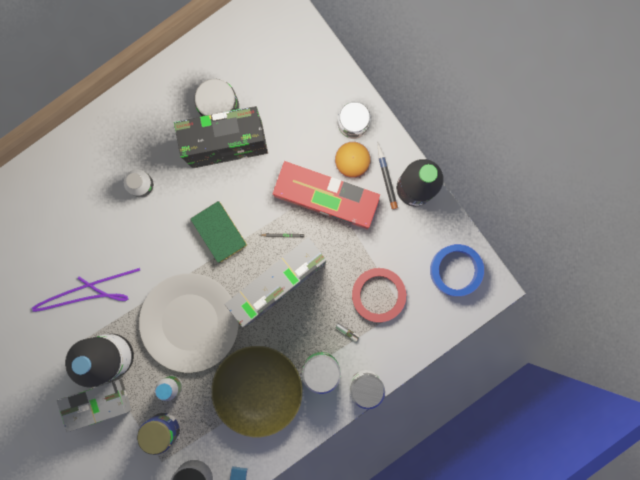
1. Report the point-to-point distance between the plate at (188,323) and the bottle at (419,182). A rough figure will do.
around 2 feet
